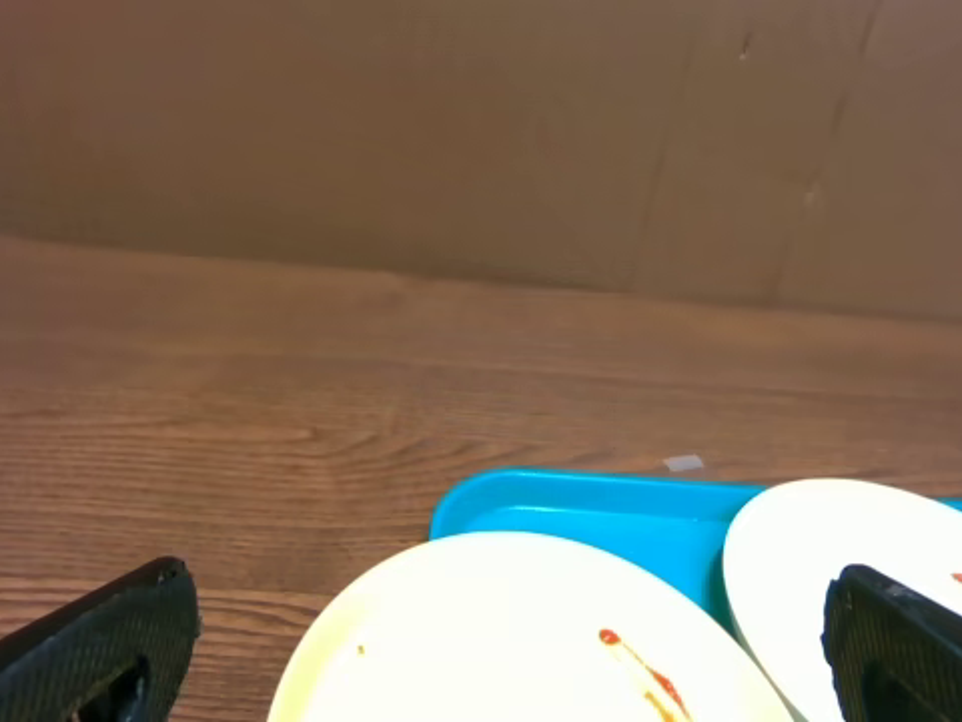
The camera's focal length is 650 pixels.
Q: Give me the fingertip distance to the white plate seen at (457, 638). (in centimetres) Digits only.
A: 19.0
